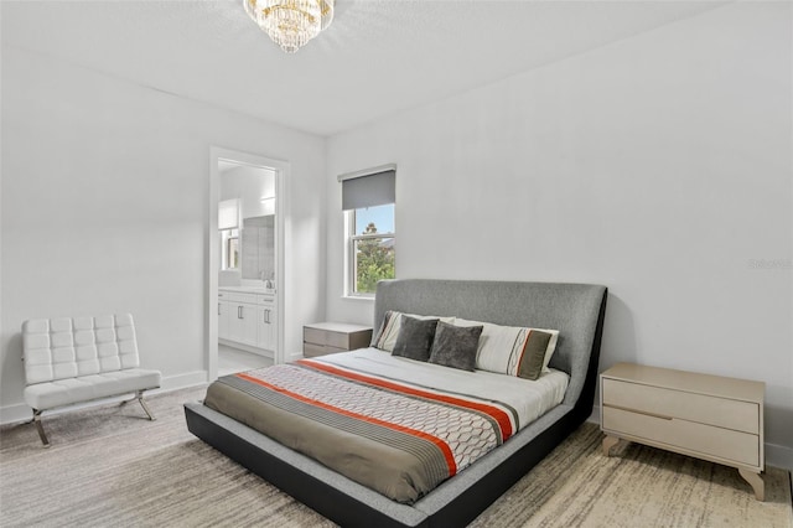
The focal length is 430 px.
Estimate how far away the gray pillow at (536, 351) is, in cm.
296.3
